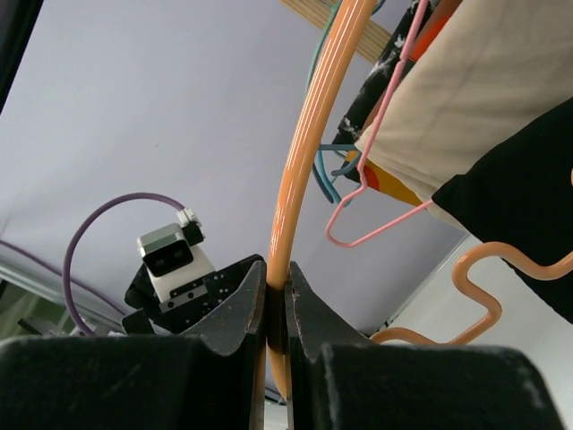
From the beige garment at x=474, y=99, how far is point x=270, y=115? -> Looks like 446 mm.
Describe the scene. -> A black gripper at the bottom of the view holds a glossy orange piece that runs up through the middle of the photo. Clothes and colored plastic hangers are on the right, against a plain pale grey background. On the left is another mechanical device with a purple cable curving from it.
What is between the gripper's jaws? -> An orange hanger
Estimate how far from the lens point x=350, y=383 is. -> Around 32 mm.
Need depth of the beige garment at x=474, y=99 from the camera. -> Close to 310 mm.
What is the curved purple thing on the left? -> It is a cable attached to a mechanical device.
